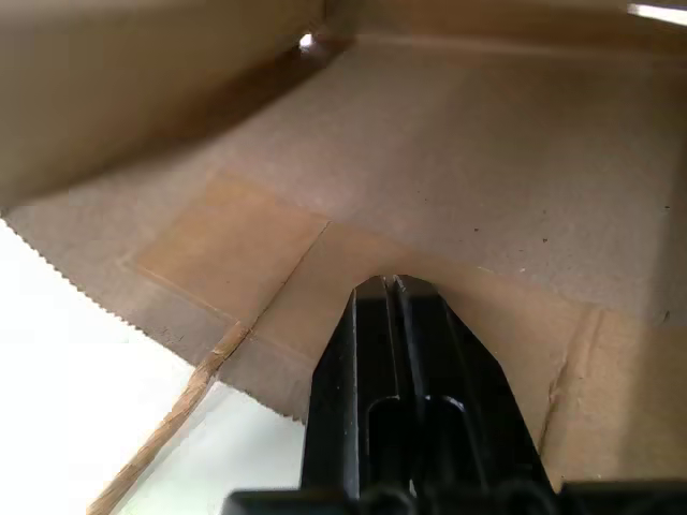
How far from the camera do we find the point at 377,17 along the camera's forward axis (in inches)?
7.49

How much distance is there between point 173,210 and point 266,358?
0.06m

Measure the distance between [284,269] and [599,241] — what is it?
0.08 metres

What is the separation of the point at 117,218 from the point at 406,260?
8.6 centimetres

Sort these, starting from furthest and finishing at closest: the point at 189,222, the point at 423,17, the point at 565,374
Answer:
the point at 423,17
the point at 189,222
the point at 565,374

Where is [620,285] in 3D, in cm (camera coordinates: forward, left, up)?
(9.9, -6.7, -0.7)

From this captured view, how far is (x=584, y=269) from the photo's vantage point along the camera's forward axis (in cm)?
10.3

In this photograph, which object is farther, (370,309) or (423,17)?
(423,17)

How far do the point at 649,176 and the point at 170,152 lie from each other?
148 millimetres

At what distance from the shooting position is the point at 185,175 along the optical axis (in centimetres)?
13.9

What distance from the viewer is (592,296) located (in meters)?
0.10

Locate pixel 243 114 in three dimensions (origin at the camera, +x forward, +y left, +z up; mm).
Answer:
(160, 36, 54)

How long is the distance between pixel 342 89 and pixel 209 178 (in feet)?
0.22

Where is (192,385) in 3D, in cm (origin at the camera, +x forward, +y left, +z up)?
(10.9, 3.7, -3.3)

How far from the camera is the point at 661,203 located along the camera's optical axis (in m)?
0.11

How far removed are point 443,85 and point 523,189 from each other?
6.6cm

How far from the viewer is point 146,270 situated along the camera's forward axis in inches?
4.54

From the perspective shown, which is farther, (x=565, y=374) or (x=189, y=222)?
(x=189, y=222)

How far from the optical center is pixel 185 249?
0.12m

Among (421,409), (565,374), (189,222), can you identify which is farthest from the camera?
(189,222)

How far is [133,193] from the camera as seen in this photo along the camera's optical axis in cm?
13.4

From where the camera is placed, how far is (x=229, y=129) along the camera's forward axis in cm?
15.4

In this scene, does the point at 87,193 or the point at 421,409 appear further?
the point at 87,193
